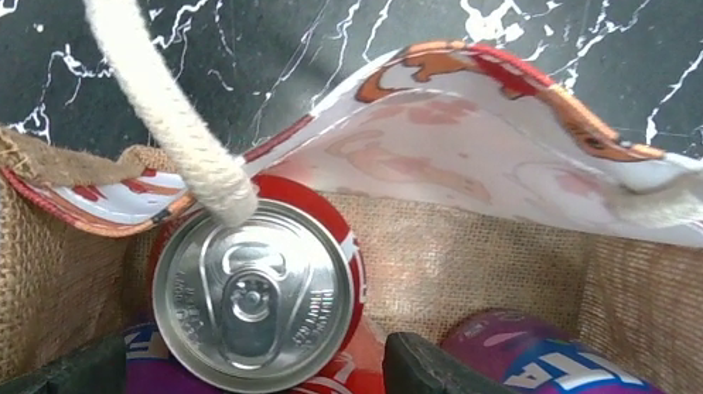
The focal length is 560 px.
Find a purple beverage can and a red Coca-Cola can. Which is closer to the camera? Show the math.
Purple beverage can: at (512, 346), depth ≈ 20.9 cm
Red Coca-Cola can: at (258, 300), depth ≈ 14.8 cm
Depths: 14.8 < 20.9
Closer: red Coca-Cola can
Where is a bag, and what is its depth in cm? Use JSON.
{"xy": [484, 191], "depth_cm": 20.8}
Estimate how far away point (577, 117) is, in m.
0.109
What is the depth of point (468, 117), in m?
0.146
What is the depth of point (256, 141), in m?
0.253
